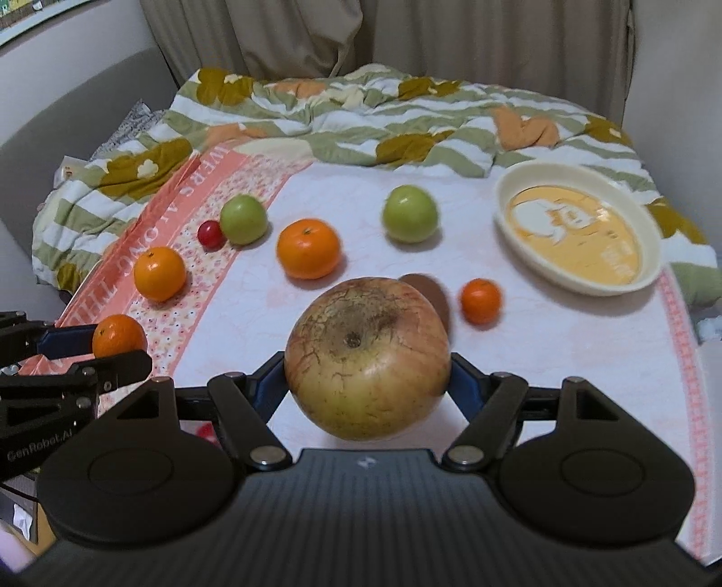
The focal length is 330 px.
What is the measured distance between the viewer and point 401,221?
0.994 ft

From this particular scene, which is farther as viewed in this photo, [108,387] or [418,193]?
[418,193]

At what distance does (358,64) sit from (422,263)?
1330mm

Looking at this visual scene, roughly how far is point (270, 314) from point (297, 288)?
0.035 metres

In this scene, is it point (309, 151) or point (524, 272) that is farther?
point (309, 151)

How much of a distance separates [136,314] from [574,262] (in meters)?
0.458

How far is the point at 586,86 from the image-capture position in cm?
106.0

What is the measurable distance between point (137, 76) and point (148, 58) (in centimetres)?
12.9

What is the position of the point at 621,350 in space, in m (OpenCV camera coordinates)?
(0.220, 0.063, 0.223)

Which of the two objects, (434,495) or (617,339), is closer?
(434,495)

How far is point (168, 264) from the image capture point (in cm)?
29.6

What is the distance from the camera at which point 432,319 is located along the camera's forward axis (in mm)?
122

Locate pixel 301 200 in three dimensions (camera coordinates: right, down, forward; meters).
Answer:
(-0.077, -0.092, 0.395)

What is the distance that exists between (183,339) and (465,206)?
1.058 feet

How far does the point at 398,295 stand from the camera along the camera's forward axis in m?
0.127

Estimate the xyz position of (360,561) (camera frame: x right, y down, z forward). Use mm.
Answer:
(-1, 38, 33)

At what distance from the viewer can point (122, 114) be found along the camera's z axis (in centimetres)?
107.4

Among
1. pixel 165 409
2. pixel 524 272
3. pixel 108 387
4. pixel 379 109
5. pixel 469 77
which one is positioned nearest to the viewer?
pixel 165 409

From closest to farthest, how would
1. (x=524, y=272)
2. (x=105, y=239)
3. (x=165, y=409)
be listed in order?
(x=165, y=409)
(x=524, y=272)
(x=105, y=239)

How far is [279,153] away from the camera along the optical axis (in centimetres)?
80.1

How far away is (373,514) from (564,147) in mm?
989

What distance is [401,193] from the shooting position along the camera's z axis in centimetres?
30.6

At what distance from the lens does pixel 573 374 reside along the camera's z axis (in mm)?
220
